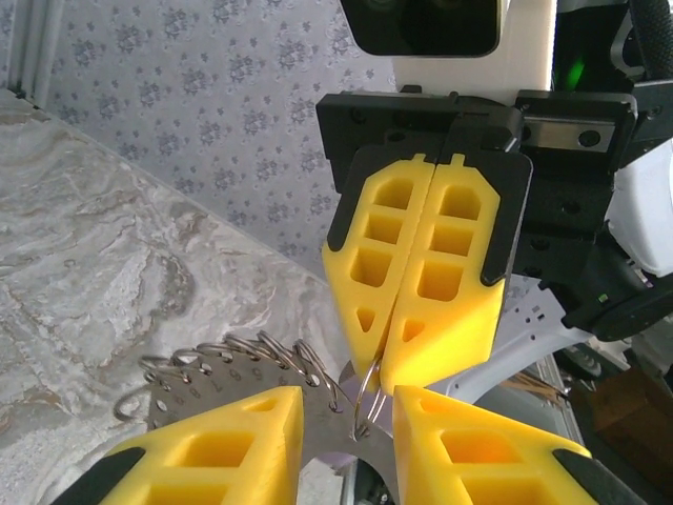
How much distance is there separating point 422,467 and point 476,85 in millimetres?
122

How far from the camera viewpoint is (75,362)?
44.7 centimetres

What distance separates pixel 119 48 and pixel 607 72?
0.723 metres

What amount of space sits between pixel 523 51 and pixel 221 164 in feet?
2.291

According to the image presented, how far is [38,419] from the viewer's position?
0.395m

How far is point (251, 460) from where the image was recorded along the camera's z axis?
0.203ft

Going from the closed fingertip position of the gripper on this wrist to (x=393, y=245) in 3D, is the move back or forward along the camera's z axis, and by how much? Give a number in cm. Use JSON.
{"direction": "forward", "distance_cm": 2.2}

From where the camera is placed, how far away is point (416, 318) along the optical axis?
4.13 inches

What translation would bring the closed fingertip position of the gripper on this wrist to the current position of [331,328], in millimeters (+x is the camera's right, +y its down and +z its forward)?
(-18, 95, 619)

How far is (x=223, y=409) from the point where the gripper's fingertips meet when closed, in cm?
2.9

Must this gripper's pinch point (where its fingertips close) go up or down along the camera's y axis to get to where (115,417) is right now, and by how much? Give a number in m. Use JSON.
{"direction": "down", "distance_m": 0.138}

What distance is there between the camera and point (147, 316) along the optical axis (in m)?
0.533

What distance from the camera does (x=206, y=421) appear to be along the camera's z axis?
2.88 inches

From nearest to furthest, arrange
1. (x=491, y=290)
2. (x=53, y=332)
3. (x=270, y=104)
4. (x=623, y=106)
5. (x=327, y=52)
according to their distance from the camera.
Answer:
(x=491, y=290) → (x=623, y=106) → (x=53, y=332) → (x=327, y=52) → (x=270, y=104)

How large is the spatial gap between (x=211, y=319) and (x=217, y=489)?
55.6cm

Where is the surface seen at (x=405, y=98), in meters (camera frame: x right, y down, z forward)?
(0.022, -0.053, 0.141)

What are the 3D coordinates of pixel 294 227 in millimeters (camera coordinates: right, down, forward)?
(-91, -50, 810)

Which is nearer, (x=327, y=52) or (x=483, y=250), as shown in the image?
(x=483, y=250)

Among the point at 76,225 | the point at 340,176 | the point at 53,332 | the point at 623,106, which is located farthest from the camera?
the point at 76,225

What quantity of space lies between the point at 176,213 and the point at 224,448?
0.671 meters

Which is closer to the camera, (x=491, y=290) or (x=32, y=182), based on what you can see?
(x=491, y=290)

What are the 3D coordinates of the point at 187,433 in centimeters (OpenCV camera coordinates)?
(-2.6, 3.1, 6.9)

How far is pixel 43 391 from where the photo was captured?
41.2 cm

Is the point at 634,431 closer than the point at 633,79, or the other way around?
the point at 633,79

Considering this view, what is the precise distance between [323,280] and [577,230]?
72.6cm

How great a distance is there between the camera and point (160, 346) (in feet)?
1.688

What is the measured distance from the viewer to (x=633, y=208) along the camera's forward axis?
0.287m
